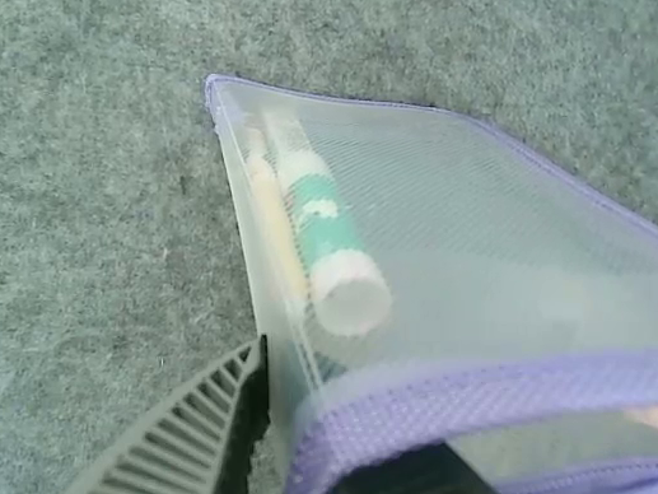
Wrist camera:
Question: The spot at column 38, row 50 and the spot at column 553, row 140: which of them is farther from the lens?
Answer: The spot at column 553, row 140

Question: Distance from camera to the spot at column 256, row 408: does it exceed 0.06m? Write 1 for yes and 0 for no.
Answer: 1

Question: What is the depth value of the spot at column 504, row 108, in m? No need to be exact.
Answer: 0.32m

Question: distance from the spot at column 553, row 140 to the spot at column 518, row 65, in m? No need to be exact.
Answer: 0.05m

Question: What is the direct line distance between the spot at column 504, row 108 and the spot at column 565, row 135, in m? No need to be exact.
Answer: 0.04m

